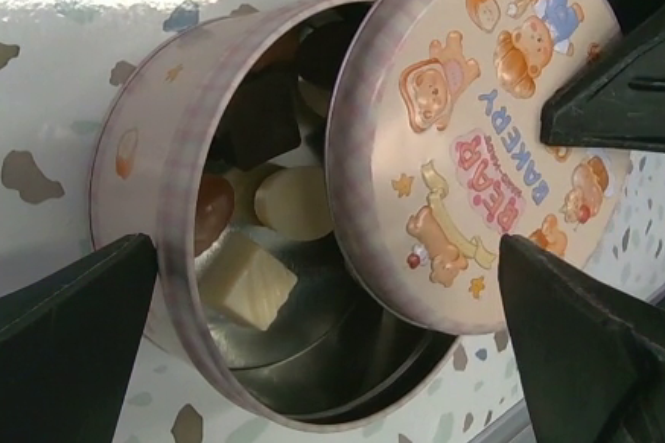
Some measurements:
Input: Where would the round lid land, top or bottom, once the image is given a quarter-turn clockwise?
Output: Bottom.
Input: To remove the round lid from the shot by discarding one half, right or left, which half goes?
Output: Right.
